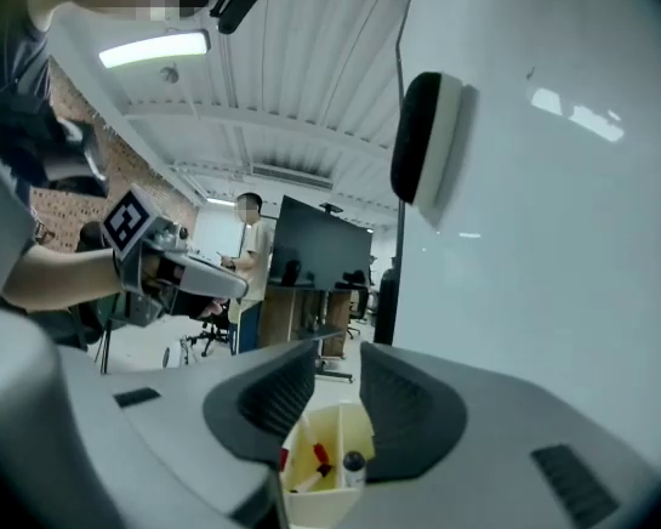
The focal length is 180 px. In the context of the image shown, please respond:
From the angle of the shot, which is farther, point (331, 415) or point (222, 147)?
point (222, 147)

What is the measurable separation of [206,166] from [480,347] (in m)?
4.282

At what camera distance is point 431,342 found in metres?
0.128

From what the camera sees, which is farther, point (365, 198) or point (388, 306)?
point (365, 198)

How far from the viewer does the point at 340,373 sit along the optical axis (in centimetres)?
188.3

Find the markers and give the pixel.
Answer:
(352, 462)

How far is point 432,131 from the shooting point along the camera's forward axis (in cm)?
10.3

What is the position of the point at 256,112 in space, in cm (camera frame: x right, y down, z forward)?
(-93.4, -183.2, 171.4)

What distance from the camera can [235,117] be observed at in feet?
5.442

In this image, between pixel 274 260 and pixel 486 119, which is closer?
pixel 486 119

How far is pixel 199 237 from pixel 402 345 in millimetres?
5047

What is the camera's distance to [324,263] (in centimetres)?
168.4

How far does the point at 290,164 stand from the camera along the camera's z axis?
2.983 meters

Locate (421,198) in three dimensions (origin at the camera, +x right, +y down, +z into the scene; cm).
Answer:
(7.8, -5.6, 13.9)

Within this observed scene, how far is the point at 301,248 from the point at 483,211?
1.445 meters

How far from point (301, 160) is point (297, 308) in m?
2.422

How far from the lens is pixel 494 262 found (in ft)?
0.244

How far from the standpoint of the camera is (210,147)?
2.460 m
